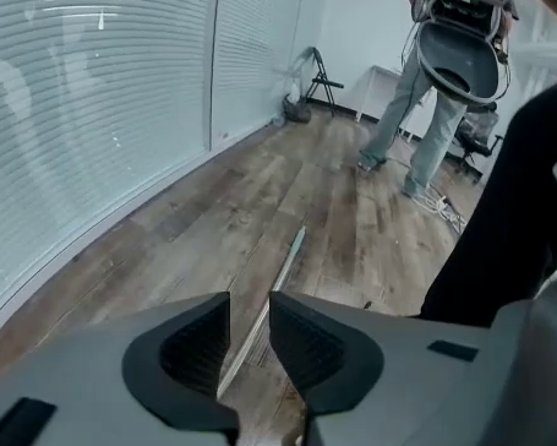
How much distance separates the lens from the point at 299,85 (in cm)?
169.2

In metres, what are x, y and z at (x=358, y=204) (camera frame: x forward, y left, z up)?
(0.762, -0.336, 0.075)

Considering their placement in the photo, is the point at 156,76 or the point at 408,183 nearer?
the point at 156,76

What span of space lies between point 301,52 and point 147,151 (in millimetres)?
1762

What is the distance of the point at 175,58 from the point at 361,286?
2.916ft

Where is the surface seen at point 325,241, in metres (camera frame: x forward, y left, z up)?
(0.578, -0.145, -0.060)

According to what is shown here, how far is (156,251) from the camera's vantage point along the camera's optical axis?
0.42 m

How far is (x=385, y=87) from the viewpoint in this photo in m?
1.91

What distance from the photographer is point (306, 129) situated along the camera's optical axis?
1.36m

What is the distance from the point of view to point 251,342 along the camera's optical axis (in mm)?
343

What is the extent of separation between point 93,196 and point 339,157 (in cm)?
119.2

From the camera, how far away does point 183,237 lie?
47.1cm

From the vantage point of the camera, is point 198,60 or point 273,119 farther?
point 273,119

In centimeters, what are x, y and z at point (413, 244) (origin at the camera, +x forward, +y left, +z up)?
(65.8, -52.2, -9.0)

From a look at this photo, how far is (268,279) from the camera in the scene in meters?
0.45

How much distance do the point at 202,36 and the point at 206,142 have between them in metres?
0.44

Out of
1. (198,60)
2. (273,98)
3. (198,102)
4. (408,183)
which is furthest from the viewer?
(273,98)

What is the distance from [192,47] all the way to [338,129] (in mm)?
1450

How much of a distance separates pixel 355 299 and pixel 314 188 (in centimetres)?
47.0

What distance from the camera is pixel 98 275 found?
12.64 inches

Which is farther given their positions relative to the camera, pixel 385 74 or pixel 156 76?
pixel 385 74

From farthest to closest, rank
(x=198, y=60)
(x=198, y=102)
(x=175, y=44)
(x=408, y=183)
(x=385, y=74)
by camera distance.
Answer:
(x=385, y=74) → (x=408, y=183) → (x=198, y=102) → (x=198, y=60) → (x=175, y=44)

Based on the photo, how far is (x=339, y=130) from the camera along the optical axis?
1546 mm
